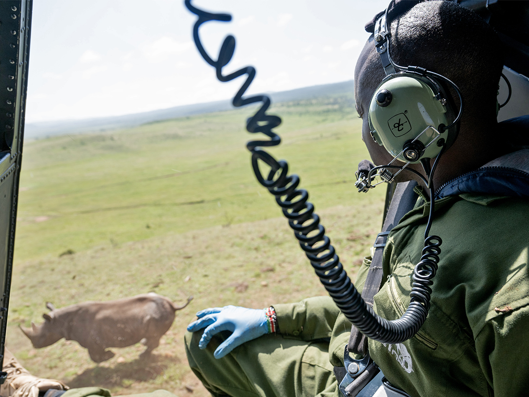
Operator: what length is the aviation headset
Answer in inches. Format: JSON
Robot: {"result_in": 8.4}
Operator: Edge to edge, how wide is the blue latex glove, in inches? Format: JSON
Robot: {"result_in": 3.7}
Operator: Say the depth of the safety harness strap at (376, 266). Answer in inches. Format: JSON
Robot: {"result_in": 32.7}
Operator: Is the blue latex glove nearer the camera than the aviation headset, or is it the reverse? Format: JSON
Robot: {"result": "aviation headset"}
